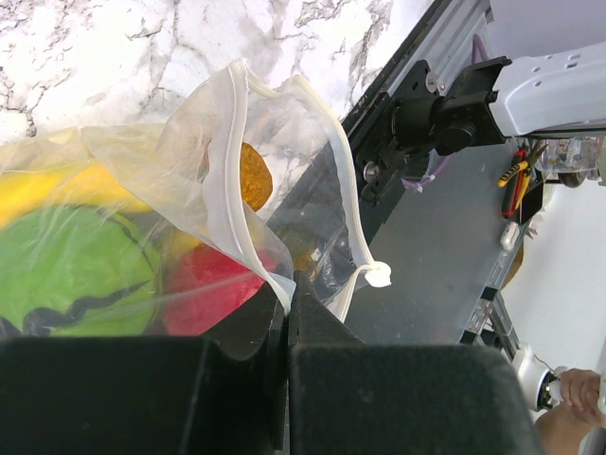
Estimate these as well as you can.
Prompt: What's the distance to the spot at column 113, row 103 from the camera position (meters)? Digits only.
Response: 0.274

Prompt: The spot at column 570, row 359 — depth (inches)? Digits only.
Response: 81.2

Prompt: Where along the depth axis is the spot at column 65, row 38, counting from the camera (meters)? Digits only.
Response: 0.250

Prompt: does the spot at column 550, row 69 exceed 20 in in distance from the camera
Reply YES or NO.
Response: NO

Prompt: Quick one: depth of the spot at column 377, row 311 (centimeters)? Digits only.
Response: 53.9

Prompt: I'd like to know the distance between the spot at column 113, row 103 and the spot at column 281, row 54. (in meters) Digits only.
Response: 0.171

